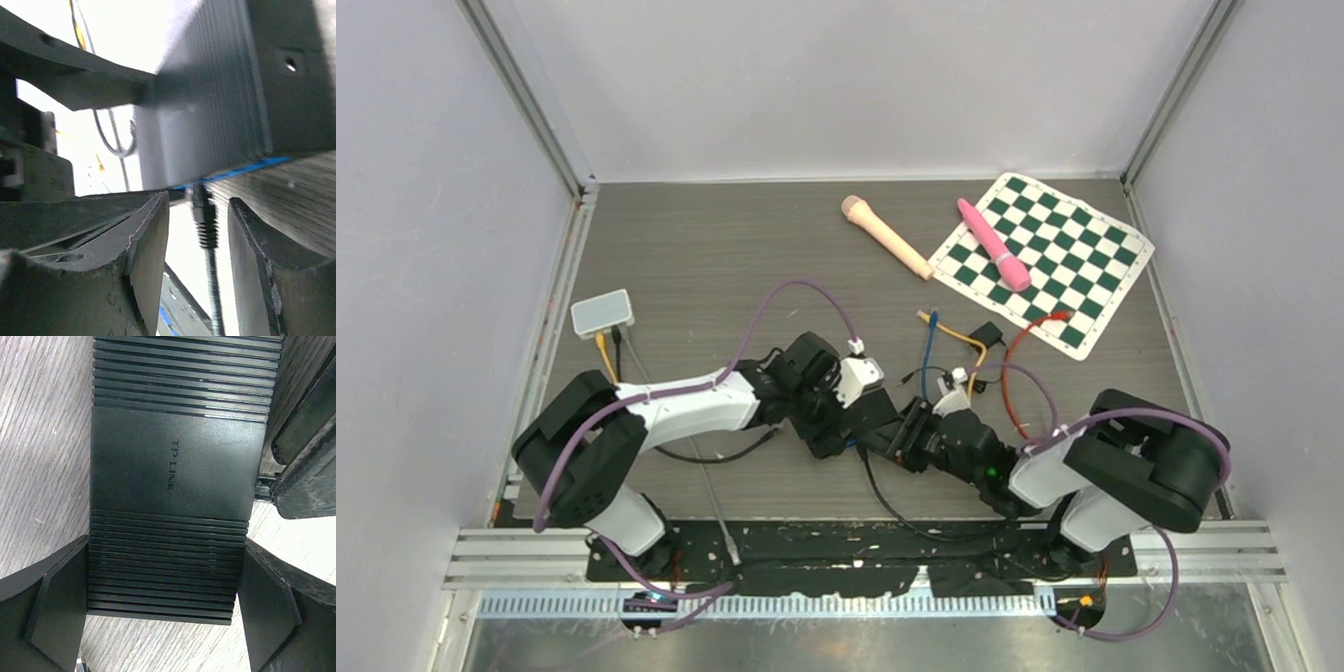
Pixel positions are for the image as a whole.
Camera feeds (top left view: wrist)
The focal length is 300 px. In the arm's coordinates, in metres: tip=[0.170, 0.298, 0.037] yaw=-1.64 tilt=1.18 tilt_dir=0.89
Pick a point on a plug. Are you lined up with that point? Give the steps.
Plug: pixel (204, 215)
Going straight down, the gripper lands at: (195, 203)
Gap right in the picture ≈ 0.003 m
Gap up in the picture ≈ -0.006 m
Picture right, in the arm's axes = (cos(yaw), sin(yaw)) = (cos(-1.64), sin(-1.64)) = (-0.069, -0.998)
Picture up, in the arm's axes = (-sin(yaw), cos(yaw)) = (0.998, -0.069)
Move = gap right * picture right + gap up * picture up = 0.003 * (-0.069, -0.998) + (-0.006) * (0.998, -0.069) = (-0.006, -0.003) m
Target = tip + move = (0.170, 0.298) + (-0.006, -0.003) = (0.164, 0.295) m
Distance to move = sqrt((-0.006)^2 + (-0.003)^2) = 0.007 m
Lined up (within 0.02 m)? 0.007 < 0.02, so yes
